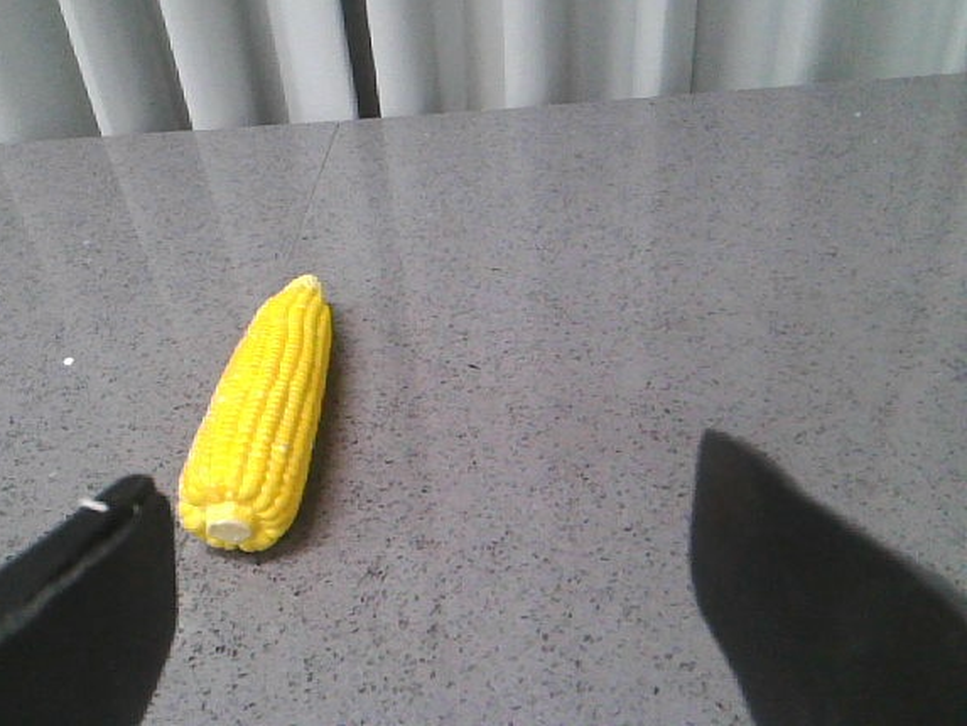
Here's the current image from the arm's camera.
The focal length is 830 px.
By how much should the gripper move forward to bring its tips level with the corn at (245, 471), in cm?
18.6
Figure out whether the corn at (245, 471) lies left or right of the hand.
left
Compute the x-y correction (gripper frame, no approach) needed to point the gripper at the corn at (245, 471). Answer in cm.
7.4 left, 10.7 down
